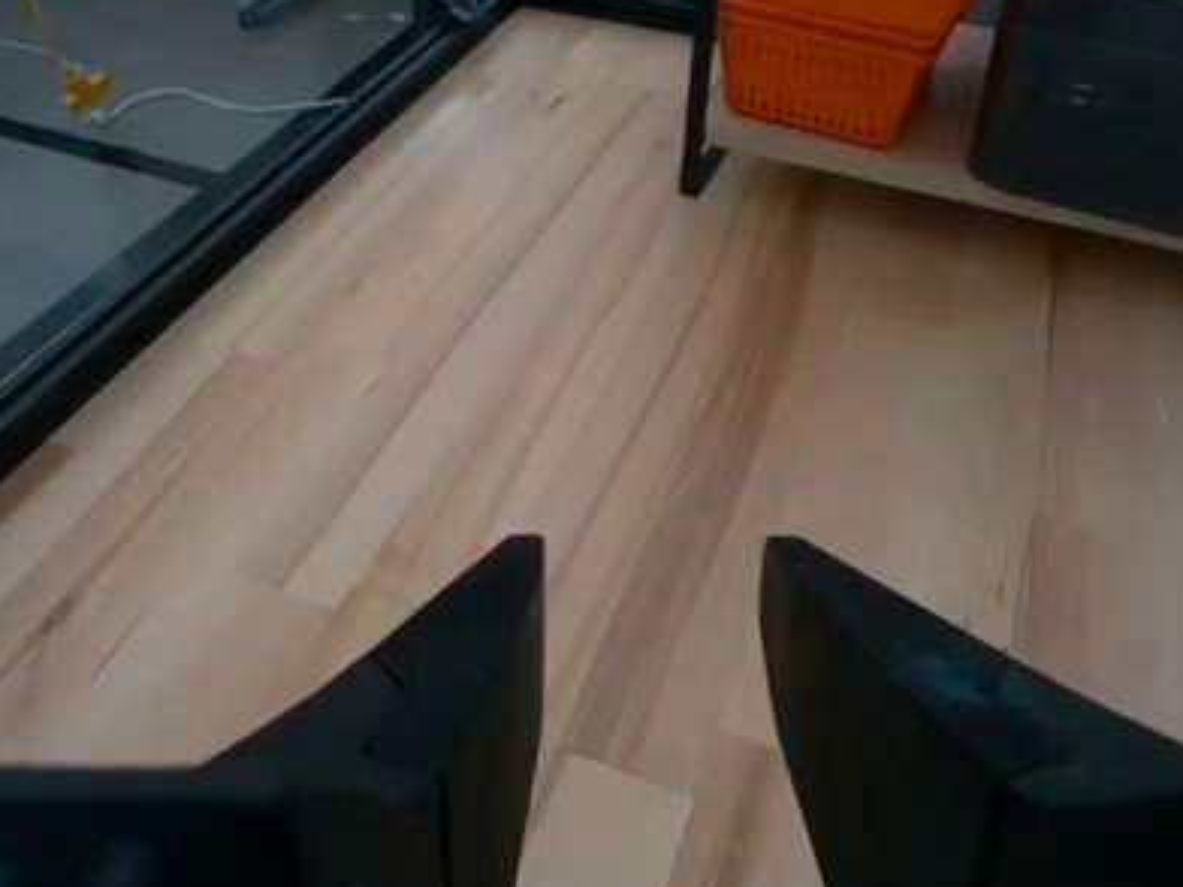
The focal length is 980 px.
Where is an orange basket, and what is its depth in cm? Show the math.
Location: (825, 76)
Opposite edges: (721, 30), (909, 104)
Size in the image = √((909 - 721)² + (104 - 30)²) = 202 px
Real size ≈ 10.0 cm
Depth = focal length × real size / size in the image = 980 × 10.0 / 202 = 48.5 cm
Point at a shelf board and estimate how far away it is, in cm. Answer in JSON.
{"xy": [924, 164], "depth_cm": 49.1}
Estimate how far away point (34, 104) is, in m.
2.52
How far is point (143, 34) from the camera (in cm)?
282.4
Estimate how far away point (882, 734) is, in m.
0.08
